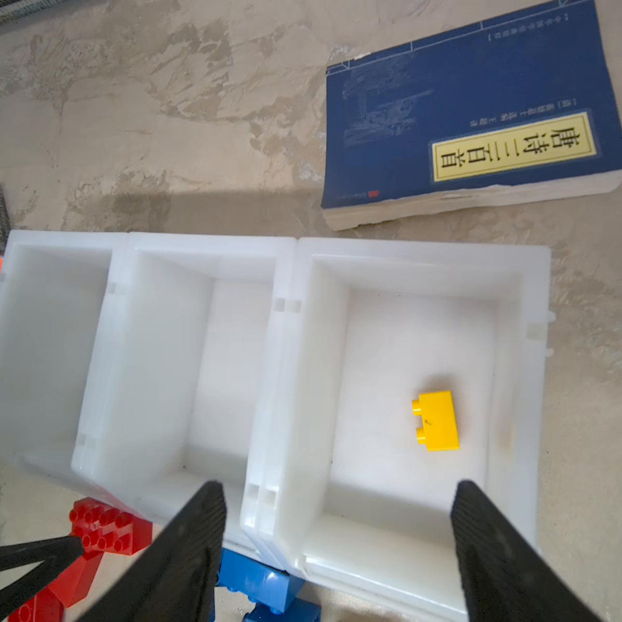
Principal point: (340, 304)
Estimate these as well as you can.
(1) Work out the vector from the gripper's fingertips to the book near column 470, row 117, giving x, y, z in millimetres along the camera axes x right, y down, z forward.
Solution: [90, -169, 143]
